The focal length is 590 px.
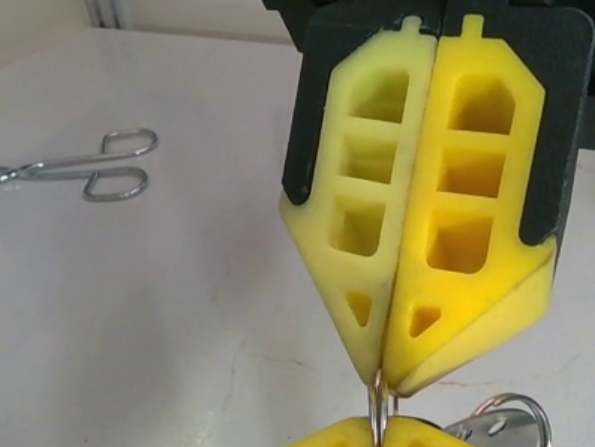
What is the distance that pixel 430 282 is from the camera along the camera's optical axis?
0.10 metres

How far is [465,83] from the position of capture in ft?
0.32

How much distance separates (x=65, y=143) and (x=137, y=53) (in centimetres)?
22.2

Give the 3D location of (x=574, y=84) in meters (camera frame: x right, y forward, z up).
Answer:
(0.044, 0.090, 0.022)

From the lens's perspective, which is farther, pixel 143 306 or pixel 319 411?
pixel 143 306

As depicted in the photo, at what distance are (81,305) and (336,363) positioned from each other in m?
0.16

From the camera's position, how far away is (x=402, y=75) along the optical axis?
0.341 ft

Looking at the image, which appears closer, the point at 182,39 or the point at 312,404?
the point at 312,404

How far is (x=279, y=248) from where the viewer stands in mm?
385

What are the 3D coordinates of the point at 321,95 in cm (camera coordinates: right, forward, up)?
(0.5, 10.9, 2.4)

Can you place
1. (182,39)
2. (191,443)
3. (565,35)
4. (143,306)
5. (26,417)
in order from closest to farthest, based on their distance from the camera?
1. (565,35)
2. (191,443)
3. (26,417)
4. (143,306)
5. (182,39)

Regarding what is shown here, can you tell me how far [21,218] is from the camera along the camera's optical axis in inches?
17.46

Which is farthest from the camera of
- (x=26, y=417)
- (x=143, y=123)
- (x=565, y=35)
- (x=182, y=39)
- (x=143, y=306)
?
(x=182, y=39)

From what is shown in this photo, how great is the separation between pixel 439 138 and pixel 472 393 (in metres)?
0.21

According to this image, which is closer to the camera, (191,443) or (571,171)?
(571,171)

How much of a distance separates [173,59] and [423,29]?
0.63 metres

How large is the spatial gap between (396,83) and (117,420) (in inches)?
9.49

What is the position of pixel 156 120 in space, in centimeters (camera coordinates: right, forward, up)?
(-12.7, 56.1, 9.4)

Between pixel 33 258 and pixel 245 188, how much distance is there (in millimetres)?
148

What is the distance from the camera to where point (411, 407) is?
0.900 feet

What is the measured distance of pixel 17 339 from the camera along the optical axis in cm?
34.2

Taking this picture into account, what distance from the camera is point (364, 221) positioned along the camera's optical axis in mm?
107

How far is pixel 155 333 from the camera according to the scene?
0.33 metres
